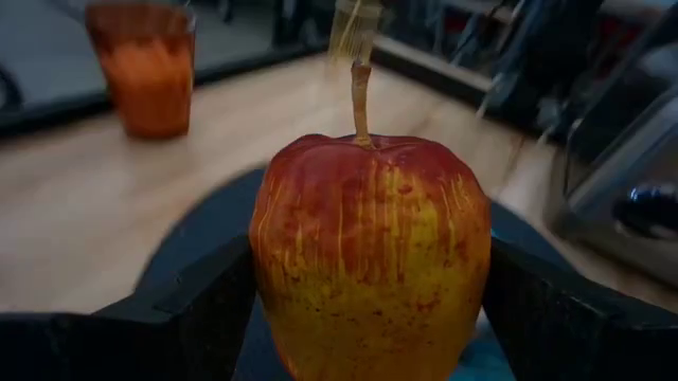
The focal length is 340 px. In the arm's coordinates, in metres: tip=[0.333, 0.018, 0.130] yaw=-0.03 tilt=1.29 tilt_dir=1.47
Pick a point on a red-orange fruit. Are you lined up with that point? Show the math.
Red-orange fruit: pixel (371, 254)
Where the gripper would land if it went straight down: (372, 253)
Gap right in the image ≈ -0.009 m
Gap up in the image ≈ -0.022 m
Image right, in the arm's axes = (cos(yaw), sin(yaw)) = (cos(-0.03), sin(-0.03)) = (1.000, -0.030)
Image up, in the arm's axes = (-sin(yaw), cos(yaw)) = (0.030, 1.000)
Move = gap right × image right + gap up × image up = -0.009 × (1.000, -0.030) + (-0.022) × (0.030, 1.000) = (-0.010, -0.022) m
Target = tip + move = (0.333, 0.018) + (-0.010, -0.022) = (0.323, -0.004) m
Length of the move = √((-0.010)² + (-0.022)²) = 0.024 m
Lined up (within 0.02 m)? 0.024 ≥ 0.02, so no
